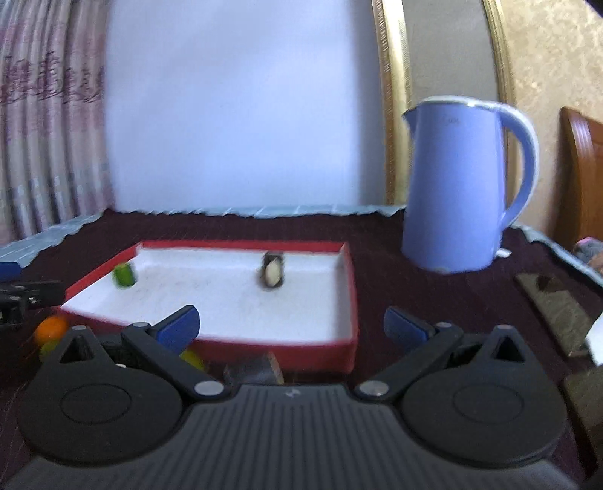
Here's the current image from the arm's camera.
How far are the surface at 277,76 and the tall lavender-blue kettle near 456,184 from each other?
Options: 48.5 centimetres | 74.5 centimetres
74.5 centimetres
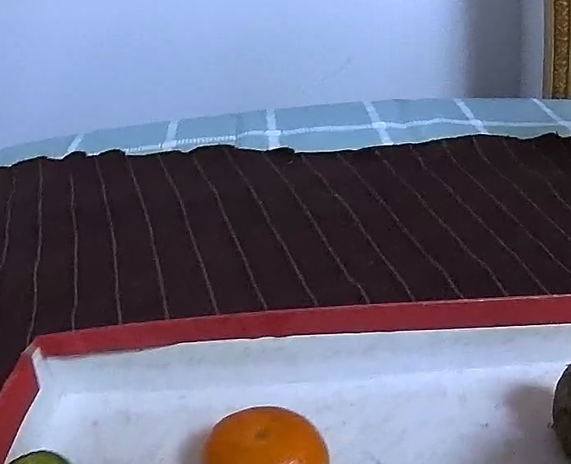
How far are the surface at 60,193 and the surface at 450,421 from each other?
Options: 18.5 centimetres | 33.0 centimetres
33.0 centimetres
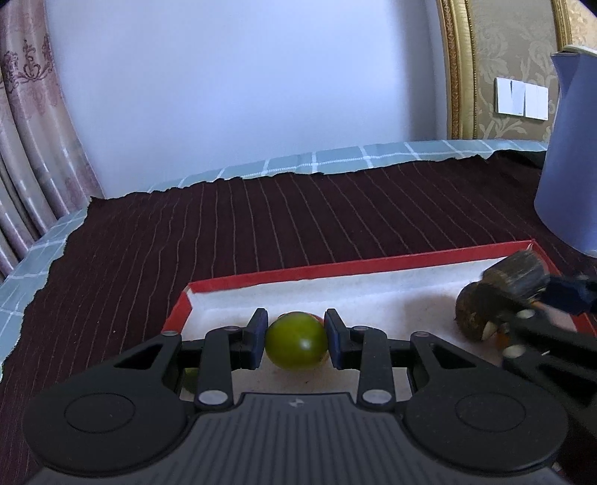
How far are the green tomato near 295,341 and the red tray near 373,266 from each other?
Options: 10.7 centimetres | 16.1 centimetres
10.7 centimetres
